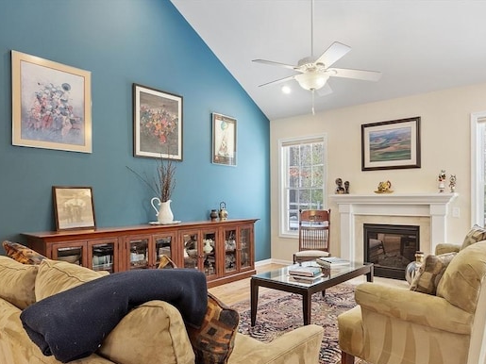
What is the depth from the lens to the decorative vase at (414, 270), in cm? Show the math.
Edges: (423, 252), (407, 282)
Actual span across the line of sight ≈ 37.0 cm
Apparent span = √((423 - 407)² + (282 - 252)²) = 34 px
Focal length ≈ 340 px
Distance from the camera = focal length · actual span / apparent span = 340 · 37.0 / 34 = 370.0 cm
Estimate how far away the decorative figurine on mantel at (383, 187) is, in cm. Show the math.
Edges: (374, 191), (393, 191)
Actual span across the line of sight ≈ 27.5 cm
Apparent span = 393 - 374 = 19 px
Distance from the camera = focal length · actual span / apparent span = 340 · 27.5 / 19 = 492.1 cm
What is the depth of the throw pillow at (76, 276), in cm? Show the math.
Edges: (35, 300), (108, 272)
Actual span across the line of sight ≈ 27.9 cm
Apparent span = √((108 - 35)² + (300 - 272)²) = 78 px
Distance from the camera = focal length · actual span / apparent span = 340 · 27.9 / 78 = 121.6 cm
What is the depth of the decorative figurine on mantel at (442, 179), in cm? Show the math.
Edges: (442, 169), (442, 192)
Actual span across the line of sight ≈ 30.4 cm
Apparent span = 192 - 169 = 23 px
Distance from the camera = focal length · actual span / apparent span = 340 · 30.4 / 23 = 449.4 cm
